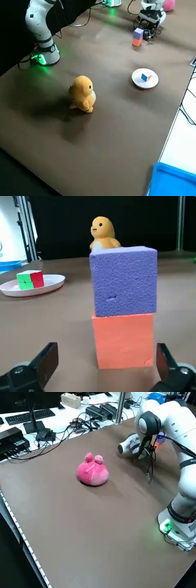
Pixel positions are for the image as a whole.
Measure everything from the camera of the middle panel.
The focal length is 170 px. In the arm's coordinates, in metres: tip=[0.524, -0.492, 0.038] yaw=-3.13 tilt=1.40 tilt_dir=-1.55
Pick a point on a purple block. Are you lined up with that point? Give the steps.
Purple block: at (123, 280)
Spot straight below the gripper: (112, 379)
Error right in the image ≈ 0.018 m
Error up in the image ≈ 0.014 m
Image right, in the arm's axes = (cos(yaw), sin(yaw)) = (cos(-3.13), sin(-3.13)) = (-1.000, -0.012)
Image up, in the arm's axes = (-sin(yaw), cos(yaw)) = (0.012, -1.000)
Move = error right × image right + error up × image up = 0.018 × (-1.000, -0.012) + 0.014 × (0.012, -1.000) = (-0.018, -0.014) m
Goal = tip + move = (0.524, -0.492) + (-0.018, -0.014) = (0.506, -0.506) m
Length of the move = √((-0.018)² + (-0.014)²) = 0.023 m
Lined up (within 0.02 m)? 0.023 ≥ 0.02, so no
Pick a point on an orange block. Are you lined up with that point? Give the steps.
Orange block: at (123, 340)
Spot straight below the gripper: (112, 379)
Error right in the image ≈ 0.014 m
Error up in the image ≈ 0.014 m
Image right, in the arm's axes = (cos(yaw), sin(yaw)) = (cos(-3.13), sin(-3.13)) = (-1.000, -0.012)
Image up, in the arm's axes = (-sin(yaw), cos(yaw)) = (0.012, -1.000)
Move = error right × image right + error up × image up = 0.014 × (-1.000, -0.012) + 0.014 × (0.012, -1.000) = (-0.014, -0.014) m
Goal = tip + move = (0.524, -0.492) + (-0.014, -0.014) = (0.510, -0.506) m
Length of the move = √((-0.014)² + (-0.014)²) = 0.01980 m
Lined up (within 0.02 m)? 0.01980 < 0.02, so yes
